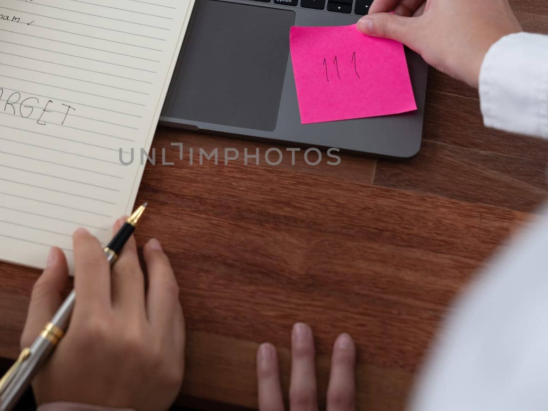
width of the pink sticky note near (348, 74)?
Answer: 3.1 inches.
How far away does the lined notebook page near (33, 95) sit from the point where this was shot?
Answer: 18.5 inches.
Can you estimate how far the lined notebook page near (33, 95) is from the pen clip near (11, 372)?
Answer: 6.6 inches.
